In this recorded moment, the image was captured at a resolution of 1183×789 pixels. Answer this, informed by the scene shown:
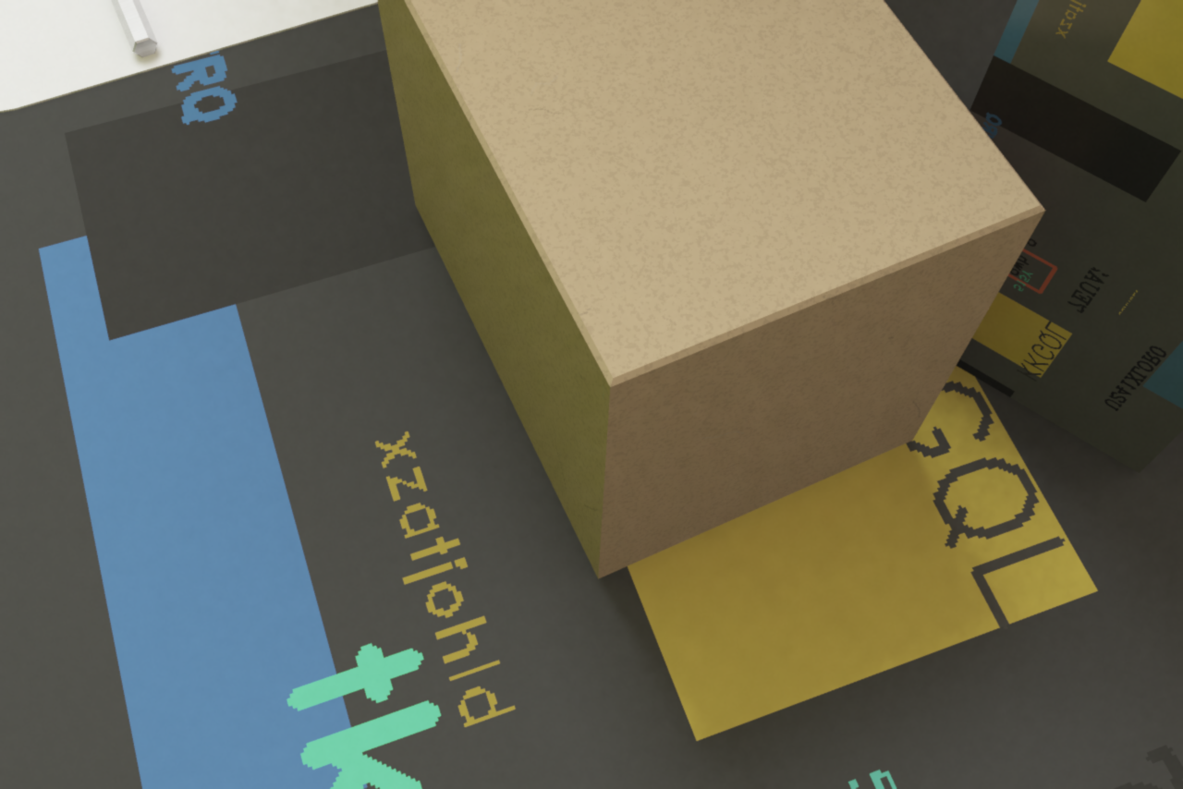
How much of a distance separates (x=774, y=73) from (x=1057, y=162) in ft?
0.17

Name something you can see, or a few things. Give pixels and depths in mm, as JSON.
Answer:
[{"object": "box", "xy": [701, 238], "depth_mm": 184}]

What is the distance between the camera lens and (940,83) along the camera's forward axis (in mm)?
199

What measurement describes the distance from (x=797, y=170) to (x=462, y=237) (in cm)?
7.8

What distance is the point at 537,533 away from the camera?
0.25 metres

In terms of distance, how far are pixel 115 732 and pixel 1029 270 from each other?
193 millimetres

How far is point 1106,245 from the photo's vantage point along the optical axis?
0.22m

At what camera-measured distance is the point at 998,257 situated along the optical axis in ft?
0.64

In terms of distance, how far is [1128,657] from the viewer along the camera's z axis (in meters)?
0.24

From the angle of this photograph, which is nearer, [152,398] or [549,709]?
[549,709]

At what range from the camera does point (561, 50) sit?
20.1 cm

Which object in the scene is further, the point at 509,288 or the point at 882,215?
the point at 509,288

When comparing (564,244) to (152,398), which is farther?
(152,398)

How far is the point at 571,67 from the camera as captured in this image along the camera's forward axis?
19.9 cm

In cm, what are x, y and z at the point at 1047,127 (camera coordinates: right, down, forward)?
(7.6, -4.5, 20.5)

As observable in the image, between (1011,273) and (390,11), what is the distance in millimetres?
127

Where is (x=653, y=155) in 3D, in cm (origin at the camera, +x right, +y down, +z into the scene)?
(1.0, -3.7, 19.1)

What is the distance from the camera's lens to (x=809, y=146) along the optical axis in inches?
7.58
